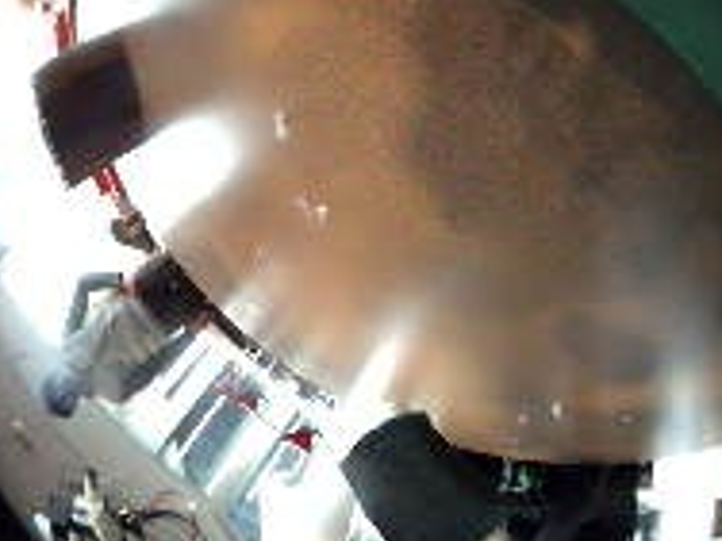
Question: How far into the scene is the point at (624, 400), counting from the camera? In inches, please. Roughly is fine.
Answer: It's 4in away.

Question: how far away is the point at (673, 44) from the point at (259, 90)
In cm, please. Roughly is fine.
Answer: About 13cm.

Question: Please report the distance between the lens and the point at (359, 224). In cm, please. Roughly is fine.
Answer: Its depth is about 12cm.

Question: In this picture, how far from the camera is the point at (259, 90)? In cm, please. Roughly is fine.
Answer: Depth: 10cm.

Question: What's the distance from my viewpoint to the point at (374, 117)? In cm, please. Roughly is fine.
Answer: I'd say 8cm.

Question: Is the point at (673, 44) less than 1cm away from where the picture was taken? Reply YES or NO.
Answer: NO

